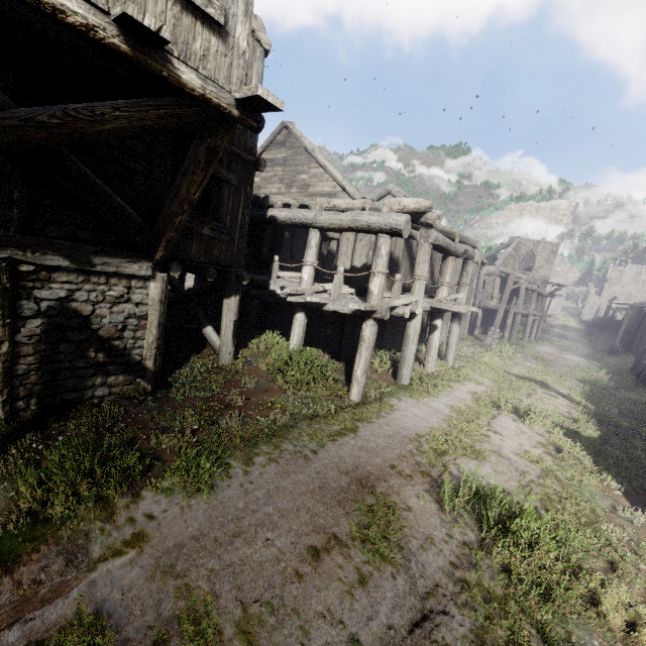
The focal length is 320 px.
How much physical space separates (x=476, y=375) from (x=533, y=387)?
2.34m

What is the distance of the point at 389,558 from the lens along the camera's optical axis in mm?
4012

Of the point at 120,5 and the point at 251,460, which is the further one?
the point at 251,460

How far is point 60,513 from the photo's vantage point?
13.0 feet

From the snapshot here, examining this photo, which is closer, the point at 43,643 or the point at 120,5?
the point at 43,643

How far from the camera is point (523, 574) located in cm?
415

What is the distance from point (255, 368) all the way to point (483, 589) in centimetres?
696

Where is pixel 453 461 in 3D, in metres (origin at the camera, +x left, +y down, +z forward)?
(-2.53, 2.69, 6.25)

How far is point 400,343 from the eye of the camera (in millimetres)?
14719

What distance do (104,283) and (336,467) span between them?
5361 millimetres

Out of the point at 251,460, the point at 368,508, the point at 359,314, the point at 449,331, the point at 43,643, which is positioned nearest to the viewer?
the point at 43,643

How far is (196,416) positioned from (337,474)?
2999mm

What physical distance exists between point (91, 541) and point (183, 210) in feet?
16.3

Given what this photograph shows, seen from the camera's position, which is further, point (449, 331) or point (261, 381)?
point (449, 331)

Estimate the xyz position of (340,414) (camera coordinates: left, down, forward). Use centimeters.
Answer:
(-40, 209, 738)

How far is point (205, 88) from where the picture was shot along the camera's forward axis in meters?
4.31

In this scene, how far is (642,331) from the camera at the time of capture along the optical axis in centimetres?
3600

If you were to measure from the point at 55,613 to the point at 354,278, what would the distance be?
9.83 metres

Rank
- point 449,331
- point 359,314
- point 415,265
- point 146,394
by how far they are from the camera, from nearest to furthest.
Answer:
point 146,394
point 359,314
point 415,265
point 449,331

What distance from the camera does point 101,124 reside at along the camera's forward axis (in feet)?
13.6

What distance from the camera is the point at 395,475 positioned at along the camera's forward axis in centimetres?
554

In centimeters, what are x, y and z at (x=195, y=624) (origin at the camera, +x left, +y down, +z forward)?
(119, 281, 302)

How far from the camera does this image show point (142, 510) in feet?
13.5
